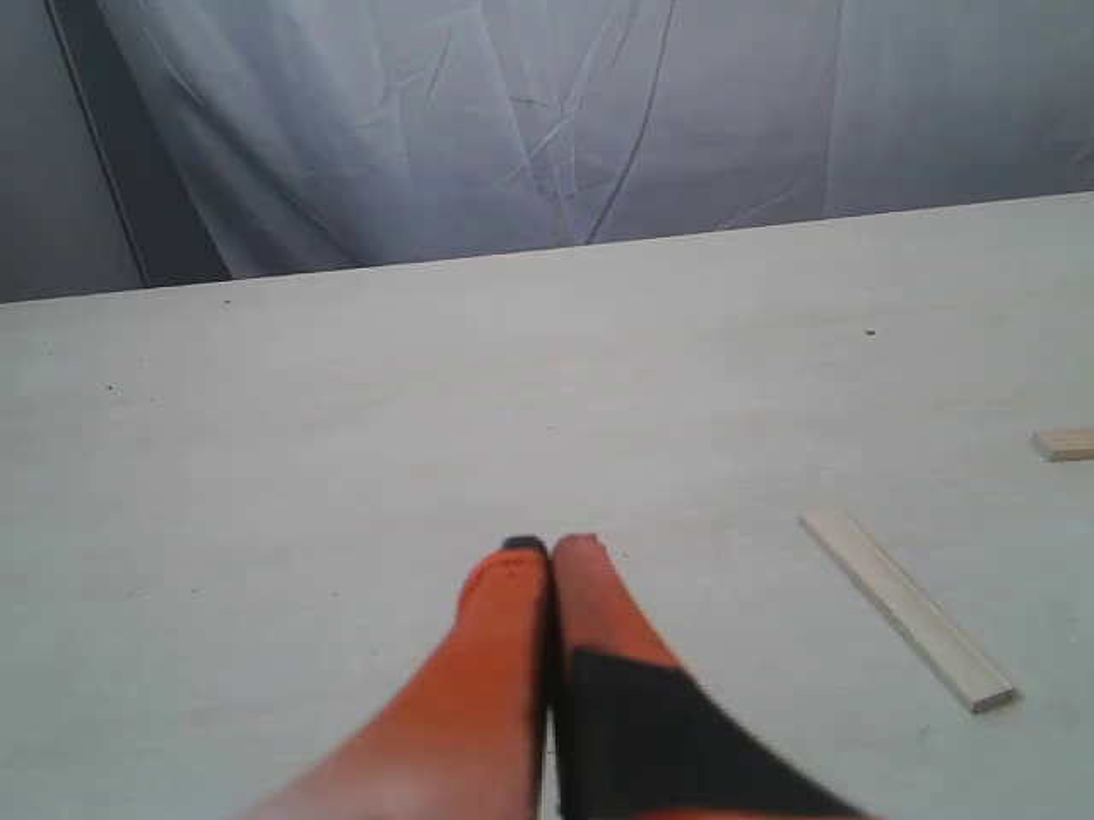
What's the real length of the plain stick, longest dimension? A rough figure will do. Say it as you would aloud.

eleven centimetres

